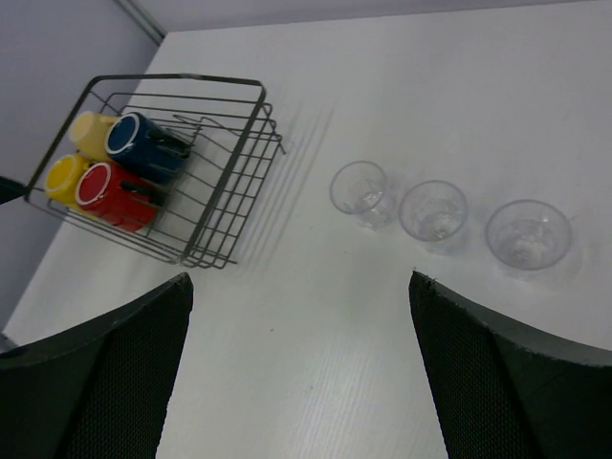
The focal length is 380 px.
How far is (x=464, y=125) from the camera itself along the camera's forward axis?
0.45m

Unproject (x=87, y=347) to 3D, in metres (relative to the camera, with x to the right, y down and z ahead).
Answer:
(-0.046, 0.025, 0.079)

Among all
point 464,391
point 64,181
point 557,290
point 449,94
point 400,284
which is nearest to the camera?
point 464,391

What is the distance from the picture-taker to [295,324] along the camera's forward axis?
446 mm

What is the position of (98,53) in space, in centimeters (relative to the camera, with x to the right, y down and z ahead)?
(-43.0, -37.1, 77.4)

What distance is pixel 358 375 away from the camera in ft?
1.30

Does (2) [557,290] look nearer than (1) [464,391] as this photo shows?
No

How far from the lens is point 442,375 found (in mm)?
114

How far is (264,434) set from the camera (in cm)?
41.5

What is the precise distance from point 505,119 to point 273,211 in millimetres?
309

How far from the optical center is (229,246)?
528 mm

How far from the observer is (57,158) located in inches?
29.47

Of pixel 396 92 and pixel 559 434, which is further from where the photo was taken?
pixel 396 92

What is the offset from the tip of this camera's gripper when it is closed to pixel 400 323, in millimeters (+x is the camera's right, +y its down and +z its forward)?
(104, 78, 247)

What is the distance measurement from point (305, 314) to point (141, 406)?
35.1cm

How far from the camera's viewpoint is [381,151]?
0.48 m

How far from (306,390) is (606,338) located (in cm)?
28.8

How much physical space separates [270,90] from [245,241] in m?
0.27

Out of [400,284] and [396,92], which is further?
[396,92]

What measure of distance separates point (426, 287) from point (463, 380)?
3.6 cm

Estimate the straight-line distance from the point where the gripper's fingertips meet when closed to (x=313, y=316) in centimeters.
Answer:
30.3

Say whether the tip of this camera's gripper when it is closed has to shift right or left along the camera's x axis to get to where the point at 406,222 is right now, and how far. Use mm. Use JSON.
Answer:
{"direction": "right", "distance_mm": 105}

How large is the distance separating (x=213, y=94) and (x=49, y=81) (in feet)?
1.09

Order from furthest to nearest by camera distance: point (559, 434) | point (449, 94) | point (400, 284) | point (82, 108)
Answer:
1. point (82, 108)
2. point (449, 94)
3. point (400, 284)
4. point (559, 434)

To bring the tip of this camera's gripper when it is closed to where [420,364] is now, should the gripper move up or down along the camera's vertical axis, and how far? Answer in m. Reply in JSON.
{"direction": "down", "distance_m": 0.114}

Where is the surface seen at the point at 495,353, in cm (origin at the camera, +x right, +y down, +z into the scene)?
(4.3, 2.7, 8.2)

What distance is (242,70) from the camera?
0.67 meters
